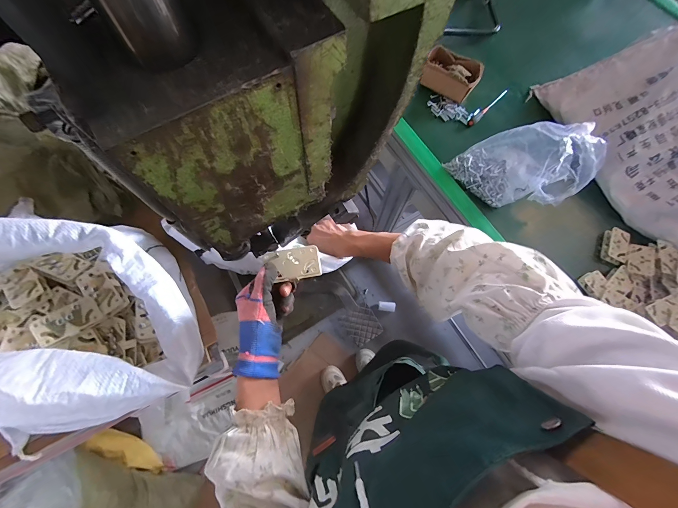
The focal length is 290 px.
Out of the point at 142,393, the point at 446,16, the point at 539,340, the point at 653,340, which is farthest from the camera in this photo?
the point at 142,393

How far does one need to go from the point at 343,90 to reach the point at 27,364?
1.546ft

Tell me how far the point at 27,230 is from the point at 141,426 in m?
1.06

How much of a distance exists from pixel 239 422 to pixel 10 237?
37.5 cm

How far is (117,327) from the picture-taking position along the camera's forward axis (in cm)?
45.8

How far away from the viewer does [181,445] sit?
121.5cm

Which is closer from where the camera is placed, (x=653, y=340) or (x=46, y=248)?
(x=653, y=340)

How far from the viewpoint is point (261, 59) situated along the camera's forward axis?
0.12 m

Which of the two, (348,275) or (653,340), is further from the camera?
(348,275)

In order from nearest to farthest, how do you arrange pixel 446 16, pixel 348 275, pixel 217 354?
pixel 446 16 → pixel 217 354 → pixel 348 275

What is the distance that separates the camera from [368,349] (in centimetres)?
131.2

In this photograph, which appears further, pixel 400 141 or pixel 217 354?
pixel 400 141

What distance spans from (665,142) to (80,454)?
1717mm

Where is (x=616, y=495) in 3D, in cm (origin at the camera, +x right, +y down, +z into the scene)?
(13.7, 11.9, 14.2)

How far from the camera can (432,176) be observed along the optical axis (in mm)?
700

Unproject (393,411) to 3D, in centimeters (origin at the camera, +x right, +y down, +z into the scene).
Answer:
(6.2, 17.7, 32.5)

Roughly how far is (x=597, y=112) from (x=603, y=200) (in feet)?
0.73

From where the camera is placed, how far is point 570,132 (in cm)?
53.6

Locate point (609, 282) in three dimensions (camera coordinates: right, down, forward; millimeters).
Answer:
(573, 60, 612)

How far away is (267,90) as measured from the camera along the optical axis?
12.4cm

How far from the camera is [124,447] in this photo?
1.07 m

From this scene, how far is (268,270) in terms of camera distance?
383mm

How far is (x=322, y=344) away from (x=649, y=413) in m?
1.24
